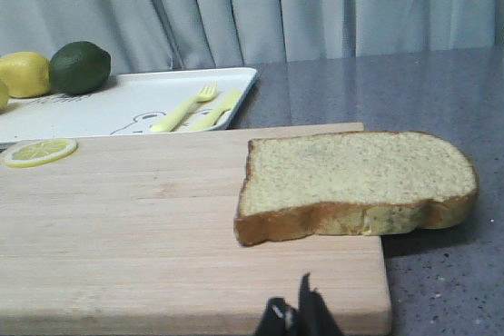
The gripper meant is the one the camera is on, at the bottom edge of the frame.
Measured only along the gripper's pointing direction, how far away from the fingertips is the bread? Roughly 15.1 cm
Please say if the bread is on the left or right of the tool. Right
